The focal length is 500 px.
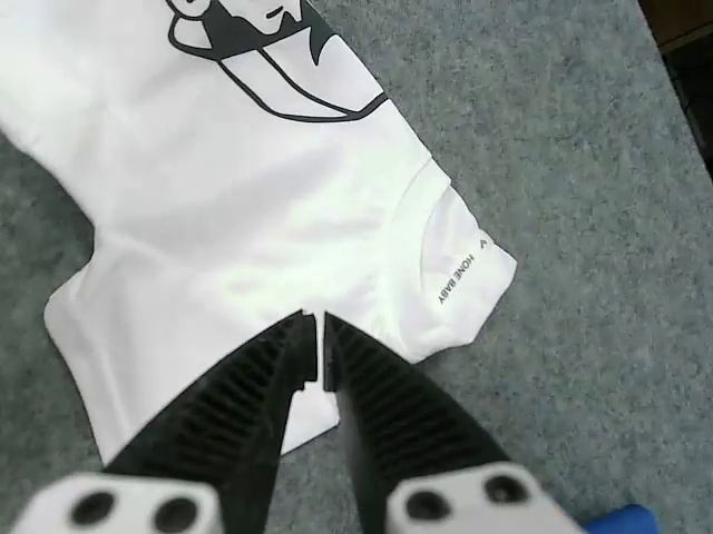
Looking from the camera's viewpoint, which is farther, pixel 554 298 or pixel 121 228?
pixel 554 298

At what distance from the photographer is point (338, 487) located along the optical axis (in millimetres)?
263

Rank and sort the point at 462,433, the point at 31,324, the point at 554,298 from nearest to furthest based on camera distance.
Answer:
the point at 462,433
the point at 31,324
the point at 554,298

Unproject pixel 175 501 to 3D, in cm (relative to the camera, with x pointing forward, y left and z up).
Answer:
(7.5, 2.6, -3.5)

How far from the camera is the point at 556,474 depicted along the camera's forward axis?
1.000ft

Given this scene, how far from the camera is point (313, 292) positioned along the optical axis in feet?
0.86

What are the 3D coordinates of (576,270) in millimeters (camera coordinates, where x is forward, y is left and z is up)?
(313, -139, -6)

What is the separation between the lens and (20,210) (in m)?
0.23

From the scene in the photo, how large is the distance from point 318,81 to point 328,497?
0.22 meters

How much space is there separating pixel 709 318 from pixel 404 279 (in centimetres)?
22.7

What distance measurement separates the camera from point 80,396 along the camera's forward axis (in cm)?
23.0

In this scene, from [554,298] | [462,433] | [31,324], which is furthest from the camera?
[554,298]

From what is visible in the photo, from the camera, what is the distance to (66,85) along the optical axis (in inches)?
9.14

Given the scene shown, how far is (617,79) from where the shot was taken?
0.33 meters

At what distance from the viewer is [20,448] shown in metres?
0.22

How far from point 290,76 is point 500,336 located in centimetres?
18.6

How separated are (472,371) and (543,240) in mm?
90

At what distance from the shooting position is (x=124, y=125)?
0.24 m

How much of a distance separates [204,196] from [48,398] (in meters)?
0.12

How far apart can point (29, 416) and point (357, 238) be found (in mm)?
173

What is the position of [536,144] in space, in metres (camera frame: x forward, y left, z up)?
(0.306, -0.112, 0.070)

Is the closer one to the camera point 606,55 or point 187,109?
point 187,109

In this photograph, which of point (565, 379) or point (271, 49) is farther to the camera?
point (565, 379)
